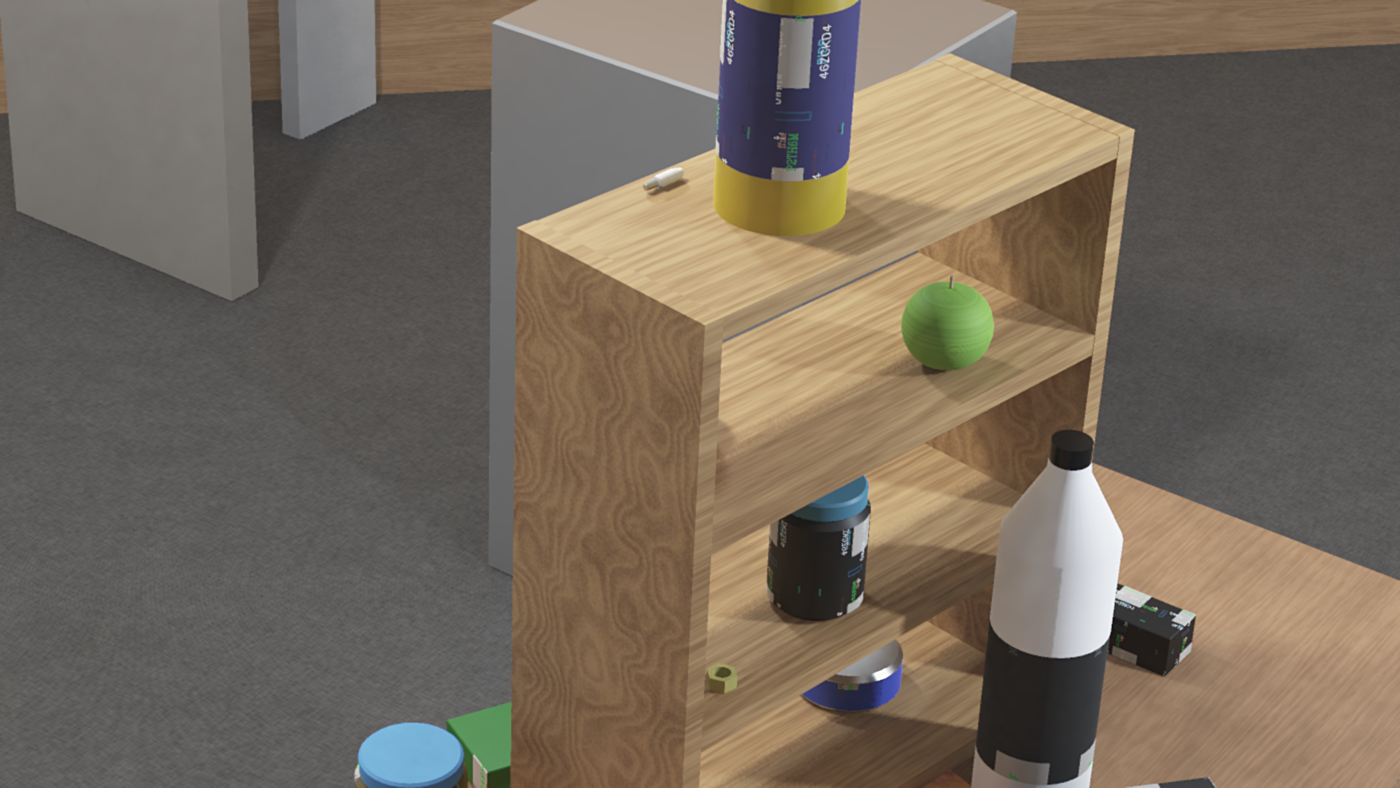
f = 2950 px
1. Is the plug at <664, 179> farther from the camera than the spot at pixel <259, 437>?
A. Yes
B. No
B. No
2. Quick one: depth of the bottle at <1049, 628>?
A. 5.88 meters
B. 9.81 meters
C. 3.52 meters
D. 2.11 meters
D. 2.11 meters
3. Which has more distance from the camera: the spot at pixel <789, 728> or the spot at pixel <609, 557>?
A. the spot at pixel <789, 728>
B. the spot at pixel <609, 557>
A. the spot at pixel <789, 728>
4. Compare the depth of the nut at <721, 678> and the spot at pixel <128, 478>; which is closer to the camera?
A. the spot at pixel <128, 478>
B. the nut at <721, 678>
B. the nut at <721, 678>
5. For this image, determine the depth of the jar at <821, 555>.
A. 1.14 meters
B. 2.07 meters
B. 2.07 meters
6. What is the distance between the camera and the spot at pixel <619, 441>?
A. 1.92 meters
B. 4.08 meters
A. 1.92 meters
